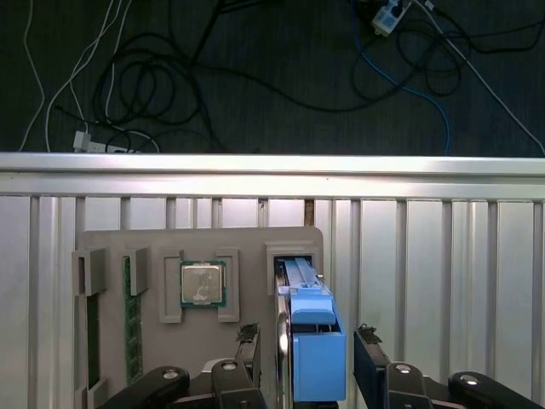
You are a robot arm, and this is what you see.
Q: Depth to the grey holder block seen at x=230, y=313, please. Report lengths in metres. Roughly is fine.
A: 0.27 metres
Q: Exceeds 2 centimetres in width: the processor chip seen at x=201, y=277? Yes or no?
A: yes
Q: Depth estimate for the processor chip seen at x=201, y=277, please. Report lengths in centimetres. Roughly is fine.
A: 27 centimetres
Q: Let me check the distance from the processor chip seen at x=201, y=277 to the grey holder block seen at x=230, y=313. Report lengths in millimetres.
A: 37 millimetres
